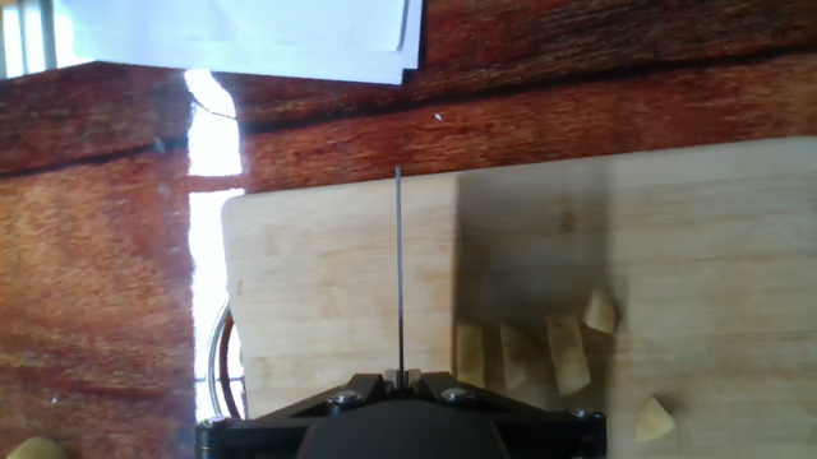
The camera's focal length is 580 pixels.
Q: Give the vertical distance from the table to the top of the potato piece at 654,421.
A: ~0.018m.
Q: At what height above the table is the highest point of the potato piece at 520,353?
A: ~0.024m.
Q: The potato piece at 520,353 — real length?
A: ~0.029m.
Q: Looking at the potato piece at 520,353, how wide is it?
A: ~0.019m.
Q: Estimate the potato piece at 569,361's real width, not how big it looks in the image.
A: ~0.016m.
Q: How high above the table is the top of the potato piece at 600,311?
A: ~0.022m.
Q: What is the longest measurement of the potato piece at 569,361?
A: ~0.041m.
